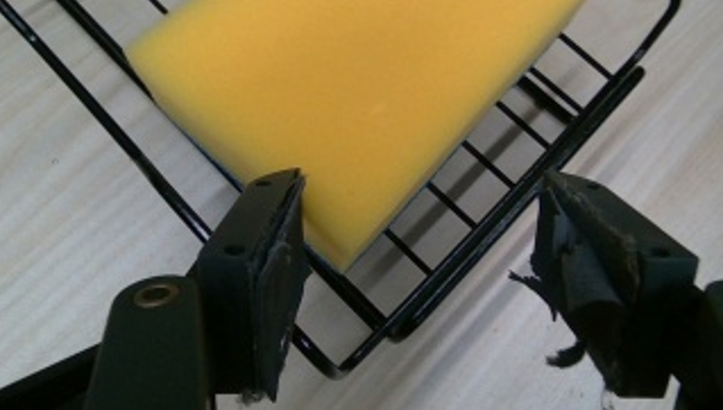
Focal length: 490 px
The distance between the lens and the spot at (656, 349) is 3 in.
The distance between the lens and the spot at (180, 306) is 3 in.
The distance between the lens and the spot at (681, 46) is 8 in.
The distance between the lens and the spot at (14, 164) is 7 in.
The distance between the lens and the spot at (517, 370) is 6 in.
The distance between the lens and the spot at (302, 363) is 6 in.
